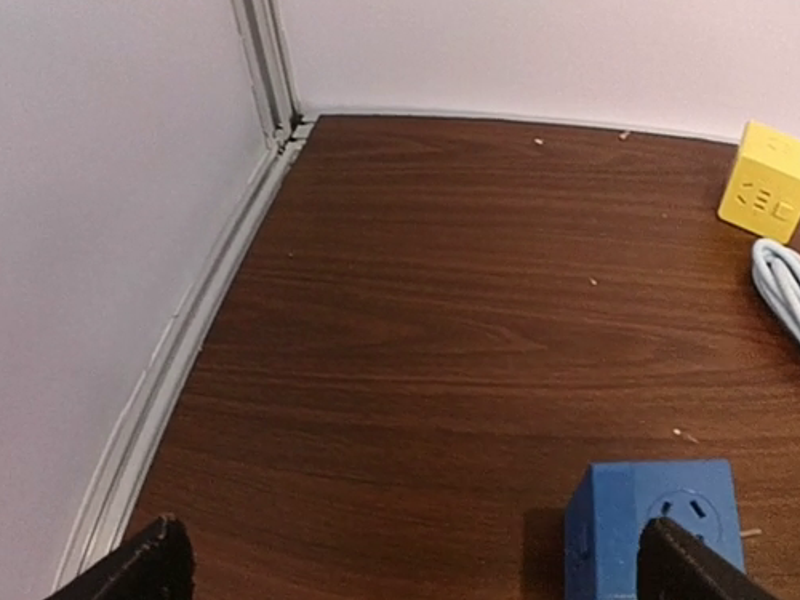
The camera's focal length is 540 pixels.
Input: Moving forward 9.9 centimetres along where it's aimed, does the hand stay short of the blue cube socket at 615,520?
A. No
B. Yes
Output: A
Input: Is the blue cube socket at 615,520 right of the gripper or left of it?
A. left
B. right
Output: B
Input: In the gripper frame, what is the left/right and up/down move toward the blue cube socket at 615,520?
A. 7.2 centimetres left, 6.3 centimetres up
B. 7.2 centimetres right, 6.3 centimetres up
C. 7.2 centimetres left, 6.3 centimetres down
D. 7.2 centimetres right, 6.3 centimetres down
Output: D
